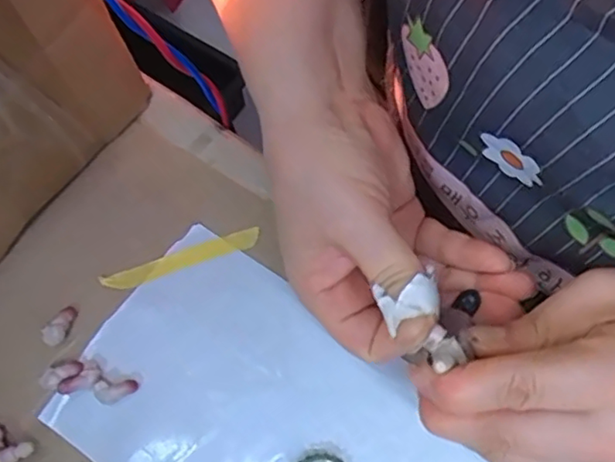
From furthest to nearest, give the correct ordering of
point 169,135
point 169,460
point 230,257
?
1. point 169,135
2. point 230,257
3. point 169,460

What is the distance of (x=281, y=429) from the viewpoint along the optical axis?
0.28m

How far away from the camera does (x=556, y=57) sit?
0.725ft

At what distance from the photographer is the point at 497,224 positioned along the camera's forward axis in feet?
1.05

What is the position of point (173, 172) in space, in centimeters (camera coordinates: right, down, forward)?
(-7.3, -3.1, 34.3)

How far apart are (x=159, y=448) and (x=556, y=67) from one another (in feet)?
0.76

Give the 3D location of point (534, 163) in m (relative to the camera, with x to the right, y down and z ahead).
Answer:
(0.098, -0.028, 0.260)

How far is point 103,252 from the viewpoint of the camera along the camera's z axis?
322 millimetres

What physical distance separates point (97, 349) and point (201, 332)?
51mm

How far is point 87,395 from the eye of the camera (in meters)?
0.29

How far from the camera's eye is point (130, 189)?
339mm

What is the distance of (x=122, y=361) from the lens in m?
0.29

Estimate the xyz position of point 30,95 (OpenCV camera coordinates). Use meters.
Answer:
(-0.123, -0.059, 0.284)

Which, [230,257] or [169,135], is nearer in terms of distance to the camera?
[230,257]

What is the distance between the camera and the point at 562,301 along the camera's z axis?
227mm

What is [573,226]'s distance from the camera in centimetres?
28.3

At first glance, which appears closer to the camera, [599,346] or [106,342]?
[599,346]

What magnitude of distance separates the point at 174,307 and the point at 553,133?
19.1cm

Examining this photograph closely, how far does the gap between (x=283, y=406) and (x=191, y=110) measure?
182 mm

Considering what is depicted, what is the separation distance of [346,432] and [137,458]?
0.10 m

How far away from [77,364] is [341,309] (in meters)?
0.13

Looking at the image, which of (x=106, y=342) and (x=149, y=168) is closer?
(x=106, y=342)

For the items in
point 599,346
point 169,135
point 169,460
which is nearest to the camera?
point 599,346
